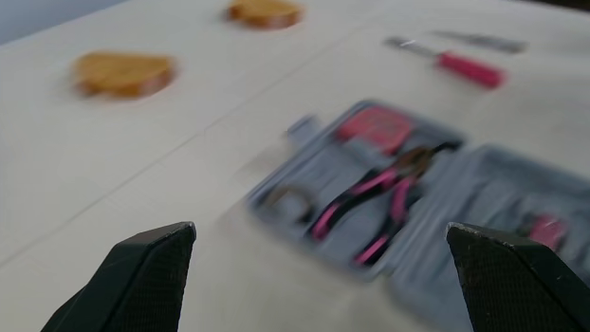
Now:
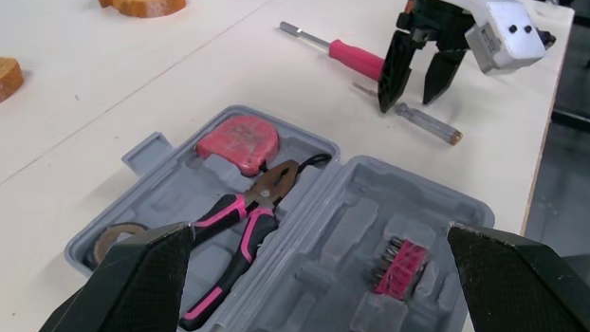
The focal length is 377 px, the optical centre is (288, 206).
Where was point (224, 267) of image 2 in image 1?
[381, 224]
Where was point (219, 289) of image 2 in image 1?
[383, 240]
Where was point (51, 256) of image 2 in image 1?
[228, 207]
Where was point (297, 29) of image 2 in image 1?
[408, 41]
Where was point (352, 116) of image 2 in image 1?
[468, 114]
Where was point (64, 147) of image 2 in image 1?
[219, 126]
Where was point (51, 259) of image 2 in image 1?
[228, 210]
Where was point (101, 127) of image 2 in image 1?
[248, 113]
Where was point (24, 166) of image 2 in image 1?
[189, 139]
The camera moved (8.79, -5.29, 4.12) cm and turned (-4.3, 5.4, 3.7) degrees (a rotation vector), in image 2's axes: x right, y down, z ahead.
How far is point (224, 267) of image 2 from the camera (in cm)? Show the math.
In image 1: (381, 224)
Lens distortion: small
With the camera's turn undone = (381, 224) rotated by (4.3, -5.4, -3.7) degrees = (344, 191)
Parallax in x = 344 - 224 = 120 px
Pixels from centre = 344 - 288 = 56 px
Depth = (focal length * move right - pixels from centre * move ahead) / parallax = (377 * 8.79 - 56 * 4.12) / 120 = (3313.83 - 230.72) / 120 = 3083.11 / 120 = 25.7 cm
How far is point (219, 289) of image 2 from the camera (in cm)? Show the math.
In image 1: (383, 240)
Lens distortion: small
With the camera's turn undone = (383, 240) rotated by (4.3, -5.4, -3.7) degrees = (347, 206)
Parallax in x = 347 - 219 = 128 px
Pixels from centre = 347 - 288 = 59 px
Depth = (focal length * move right - pixels from centre * move ahead) / parallax = (377 * 8.79 - 59 * 4.12) / 128 = (3313.83 - 243.08) / 128 = 3070.75 / 128 = 24.0 cm
